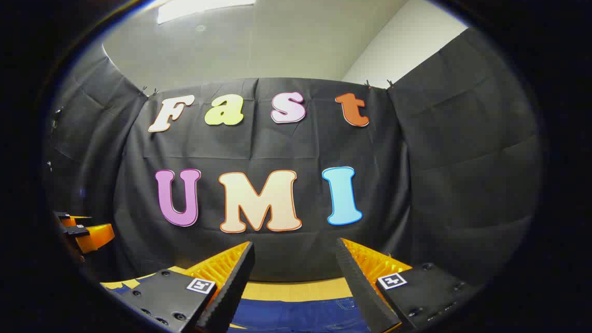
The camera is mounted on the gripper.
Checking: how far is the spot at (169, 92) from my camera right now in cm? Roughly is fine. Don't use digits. Eighty-four centimetres.
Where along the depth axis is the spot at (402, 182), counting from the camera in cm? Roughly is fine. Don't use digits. Seventy-eight centimetres.
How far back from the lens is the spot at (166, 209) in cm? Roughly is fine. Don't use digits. Fifty-eight centimetres.
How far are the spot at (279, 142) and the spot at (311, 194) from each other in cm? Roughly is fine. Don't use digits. Thirty-three centimetres.
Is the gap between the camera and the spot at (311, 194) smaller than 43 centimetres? Nope.
